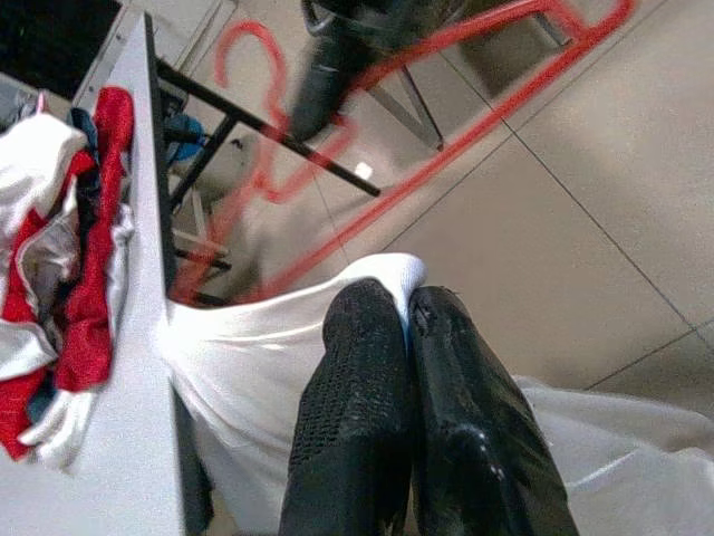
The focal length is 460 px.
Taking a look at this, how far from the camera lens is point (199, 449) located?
0.356 metres

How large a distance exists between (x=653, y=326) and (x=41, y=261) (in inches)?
36.14

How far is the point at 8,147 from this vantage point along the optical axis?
0.639 metres

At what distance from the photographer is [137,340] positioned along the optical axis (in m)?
0.442

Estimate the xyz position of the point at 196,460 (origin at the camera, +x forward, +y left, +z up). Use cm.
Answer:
(34.4, 12.6, -14.7)

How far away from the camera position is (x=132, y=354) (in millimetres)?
441

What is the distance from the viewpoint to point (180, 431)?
0.349 meters

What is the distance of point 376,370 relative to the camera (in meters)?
0.064

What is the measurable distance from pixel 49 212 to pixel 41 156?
0.262 ft

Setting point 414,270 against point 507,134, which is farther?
point 507,134

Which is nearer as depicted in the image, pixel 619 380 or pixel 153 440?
pixel 153 440

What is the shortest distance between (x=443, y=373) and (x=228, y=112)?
40.74 inches

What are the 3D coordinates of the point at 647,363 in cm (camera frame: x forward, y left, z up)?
(76.4, -49.1, -16.1)

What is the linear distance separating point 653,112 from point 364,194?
2.447ft

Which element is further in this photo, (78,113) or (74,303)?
(78,113)

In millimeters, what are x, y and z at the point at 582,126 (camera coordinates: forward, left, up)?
(948, -472, 303)

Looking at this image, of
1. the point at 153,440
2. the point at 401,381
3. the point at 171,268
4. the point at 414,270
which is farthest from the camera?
the point at 171,268

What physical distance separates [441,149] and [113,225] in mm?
879

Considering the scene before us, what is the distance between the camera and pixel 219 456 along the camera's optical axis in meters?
0.356

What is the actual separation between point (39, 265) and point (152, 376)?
0.241m

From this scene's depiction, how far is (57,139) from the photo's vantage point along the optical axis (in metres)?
0.611

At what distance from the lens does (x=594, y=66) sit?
0.970 metres

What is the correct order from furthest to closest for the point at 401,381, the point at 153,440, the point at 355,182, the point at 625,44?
the point at 355,182, the point at 625,44, the point at 153,440, the point at 401,381
